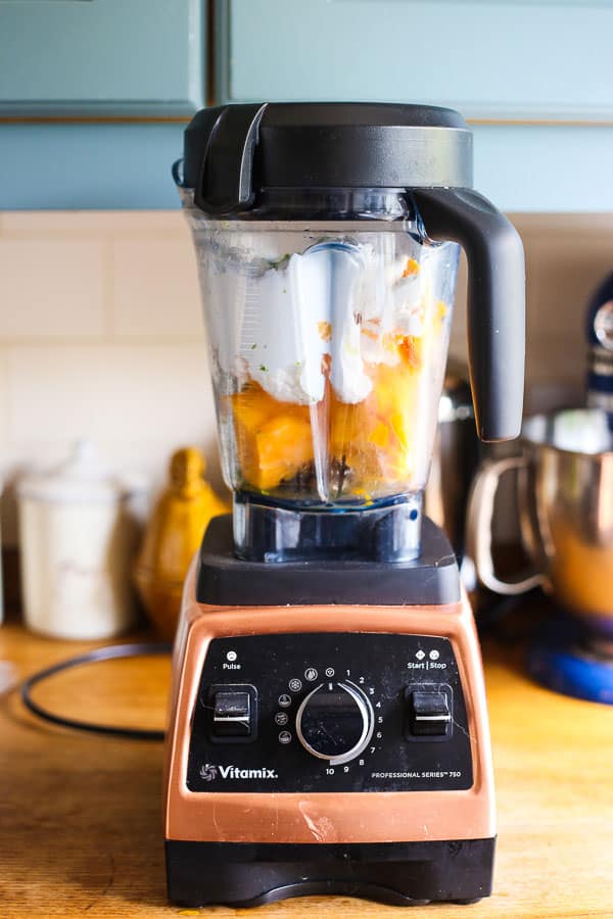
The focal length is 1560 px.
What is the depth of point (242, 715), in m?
0.874
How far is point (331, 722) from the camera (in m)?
0.875
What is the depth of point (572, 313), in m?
1.341
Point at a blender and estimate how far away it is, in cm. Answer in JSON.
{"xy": [336, 508], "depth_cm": 92.6}
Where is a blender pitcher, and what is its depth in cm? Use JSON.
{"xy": [344, 315], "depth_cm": 90.1}
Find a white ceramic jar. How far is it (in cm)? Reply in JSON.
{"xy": [79, 549], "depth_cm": 124.5}
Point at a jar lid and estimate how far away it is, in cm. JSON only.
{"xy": [322, 149], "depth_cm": 83.6}
